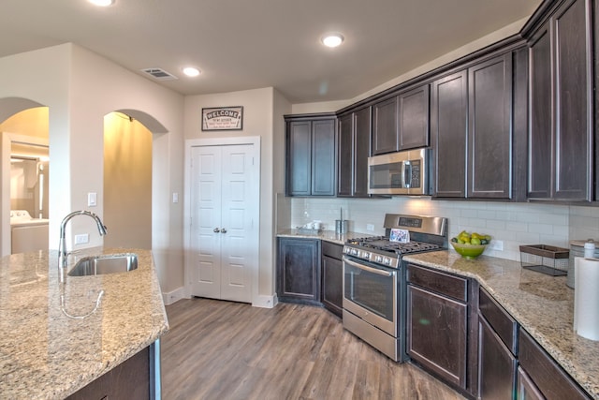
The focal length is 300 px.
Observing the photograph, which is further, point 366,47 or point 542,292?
point 366,47

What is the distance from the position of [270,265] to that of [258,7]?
280 cm

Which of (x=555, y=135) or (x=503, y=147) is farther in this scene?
(x=503, y=147)

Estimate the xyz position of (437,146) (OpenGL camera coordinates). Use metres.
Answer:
(1.18, 0.46, -2.59)

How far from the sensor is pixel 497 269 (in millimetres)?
2115

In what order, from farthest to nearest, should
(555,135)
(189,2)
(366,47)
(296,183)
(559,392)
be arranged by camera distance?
(296,183)
(366,47)
(189,2)
(555,135)
(559,392)

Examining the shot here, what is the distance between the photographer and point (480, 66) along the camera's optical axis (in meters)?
2.26

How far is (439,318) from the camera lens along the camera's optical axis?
224 cm

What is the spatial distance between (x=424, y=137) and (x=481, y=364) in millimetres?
1788

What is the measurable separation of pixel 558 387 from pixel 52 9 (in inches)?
139

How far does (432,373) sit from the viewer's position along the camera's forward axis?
235 cm

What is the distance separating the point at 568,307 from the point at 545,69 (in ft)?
4.26

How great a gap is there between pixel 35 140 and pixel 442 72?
566 centimetres

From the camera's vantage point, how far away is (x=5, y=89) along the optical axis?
294 centimetres

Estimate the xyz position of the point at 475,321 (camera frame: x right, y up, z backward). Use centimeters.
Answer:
(116, -80, -199)

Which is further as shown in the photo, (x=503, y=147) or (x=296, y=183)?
(x=296, y=183)

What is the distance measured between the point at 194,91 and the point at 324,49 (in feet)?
6.54

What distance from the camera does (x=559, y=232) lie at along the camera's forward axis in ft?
7.04

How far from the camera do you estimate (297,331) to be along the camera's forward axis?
3.19 metres

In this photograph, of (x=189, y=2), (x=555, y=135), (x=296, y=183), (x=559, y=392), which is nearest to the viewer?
(x=559, y=392)

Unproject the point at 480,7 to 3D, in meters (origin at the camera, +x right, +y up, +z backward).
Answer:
(1.28, 1.36, -2.14)

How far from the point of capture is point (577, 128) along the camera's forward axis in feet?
4.55

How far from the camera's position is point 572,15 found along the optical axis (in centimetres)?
142
